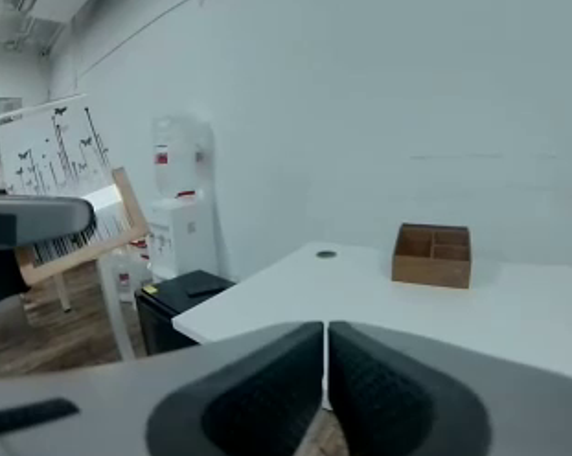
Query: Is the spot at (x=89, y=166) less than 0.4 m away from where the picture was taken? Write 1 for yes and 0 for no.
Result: 1
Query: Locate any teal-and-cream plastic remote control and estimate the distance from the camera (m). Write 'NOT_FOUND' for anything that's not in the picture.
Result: NOT_FOUND
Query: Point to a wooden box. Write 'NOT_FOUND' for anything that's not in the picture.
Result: (x=431, y=252)
